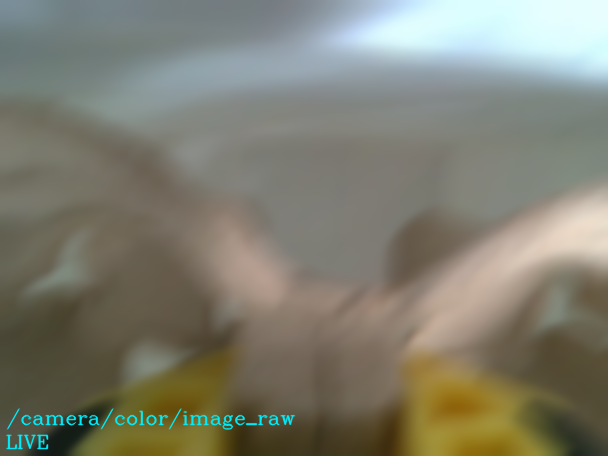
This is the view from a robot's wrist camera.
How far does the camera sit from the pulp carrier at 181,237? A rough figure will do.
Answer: 2 in
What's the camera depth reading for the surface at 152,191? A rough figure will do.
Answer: 2 in
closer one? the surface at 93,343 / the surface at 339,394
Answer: the surface at 339,394
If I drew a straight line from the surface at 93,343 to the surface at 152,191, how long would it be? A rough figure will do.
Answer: 3 in
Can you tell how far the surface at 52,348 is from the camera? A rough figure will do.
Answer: 4 in
